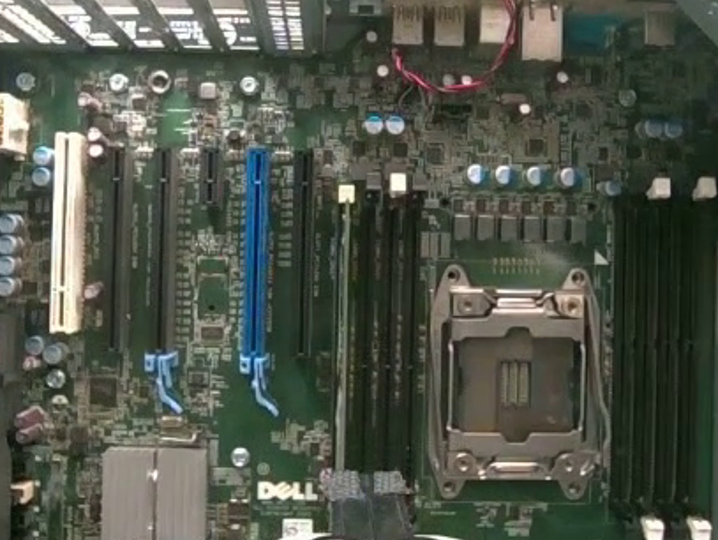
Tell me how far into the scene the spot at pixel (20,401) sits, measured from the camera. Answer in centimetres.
about 30.3 cm

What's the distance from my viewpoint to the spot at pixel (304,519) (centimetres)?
about 31.5 cm

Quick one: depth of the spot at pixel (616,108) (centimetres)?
about 31.8 cm

